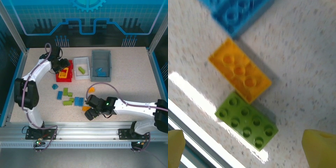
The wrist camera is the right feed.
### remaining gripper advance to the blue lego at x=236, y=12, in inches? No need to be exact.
3

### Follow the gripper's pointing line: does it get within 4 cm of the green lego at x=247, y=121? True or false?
true

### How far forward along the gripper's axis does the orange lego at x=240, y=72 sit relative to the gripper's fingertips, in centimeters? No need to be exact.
6

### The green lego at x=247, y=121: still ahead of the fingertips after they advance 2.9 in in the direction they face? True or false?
false

